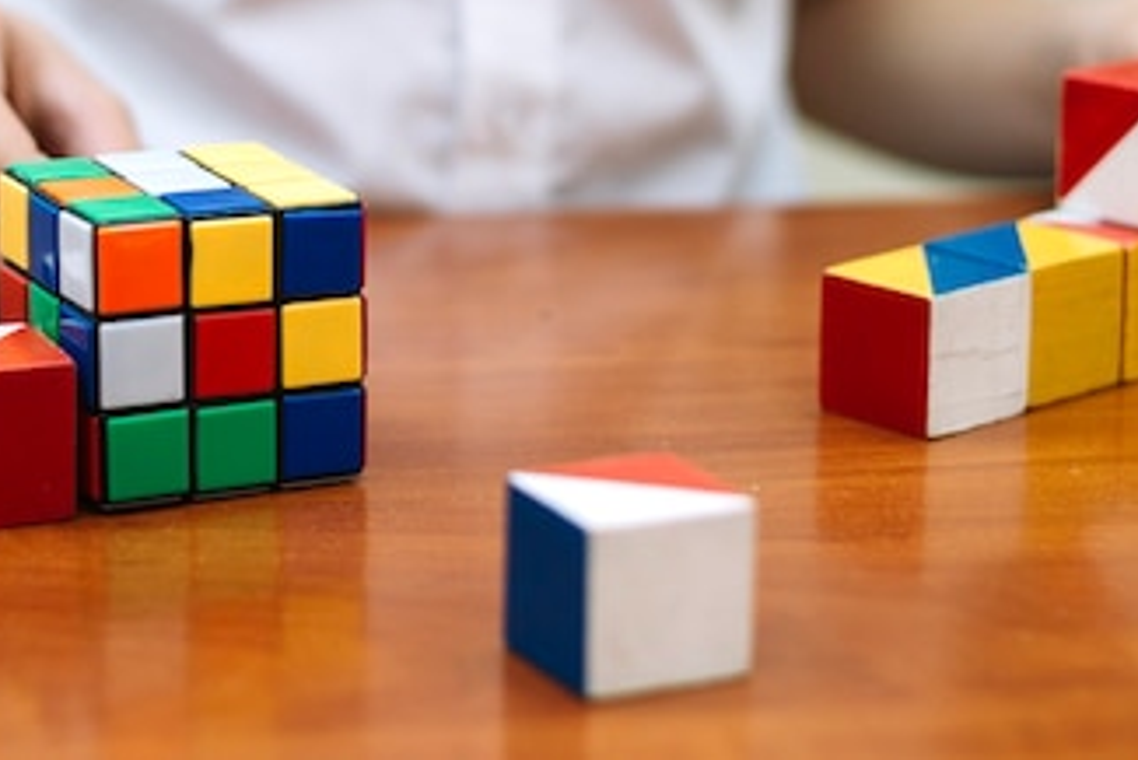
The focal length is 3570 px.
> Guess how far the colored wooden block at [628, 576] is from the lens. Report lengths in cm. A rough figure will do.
about 61cm
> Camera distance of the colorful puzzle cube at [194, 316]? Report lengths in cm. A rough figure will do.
about 70cm
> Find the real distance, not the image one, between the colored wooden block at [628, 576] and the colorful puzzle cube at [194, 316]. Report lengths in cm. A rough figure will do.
about 12cm
